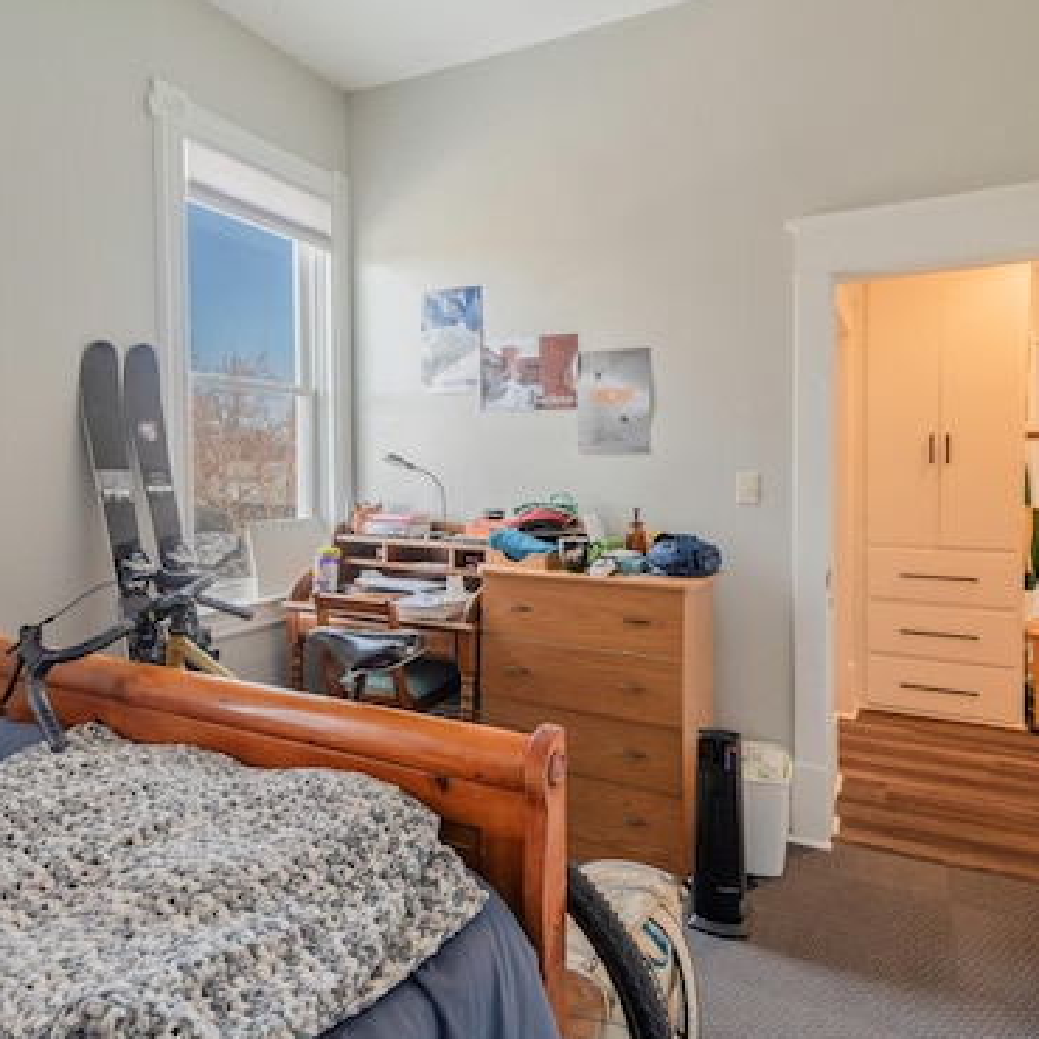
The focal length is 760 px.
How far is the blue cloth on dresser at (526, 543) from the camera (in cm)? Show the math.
Opposite edges: (491, 532), (554, 554)
Physical size ≈ 24.6 cm
Size in the image = sqrt((554 - 491)^2 + (554 - 532)^2) = 67 px
Distance = focal length * physical size / size in the image = 760 * 24.6 / 67 = 279.0 cm
